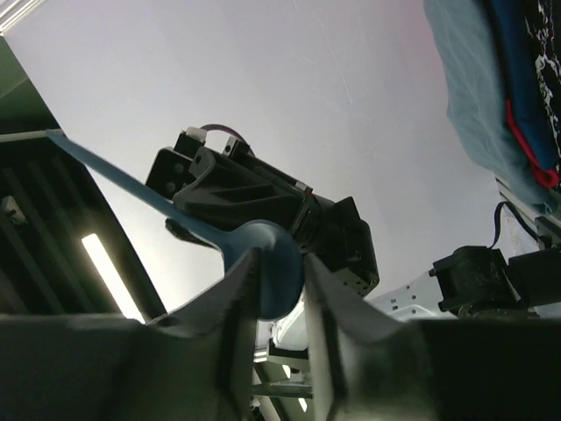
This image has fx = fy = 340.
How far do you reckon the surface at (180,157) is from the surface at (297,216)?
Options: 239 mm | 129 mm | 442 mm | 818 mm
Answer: 129 mm
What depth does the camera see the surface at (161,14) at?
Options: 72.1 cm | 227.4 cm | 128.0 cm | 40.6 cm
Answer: 72.1 cm
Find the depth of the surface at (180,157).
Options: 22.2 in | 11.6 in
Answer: 11.6 in
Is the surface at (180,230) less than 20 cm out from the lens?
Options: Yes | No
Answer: Yes
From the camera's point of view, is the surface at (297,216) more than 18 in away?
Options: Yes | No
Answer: No
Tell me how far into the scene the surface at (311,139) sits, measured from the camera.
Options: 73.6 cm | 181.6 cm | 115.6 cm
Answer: 73.6 cm
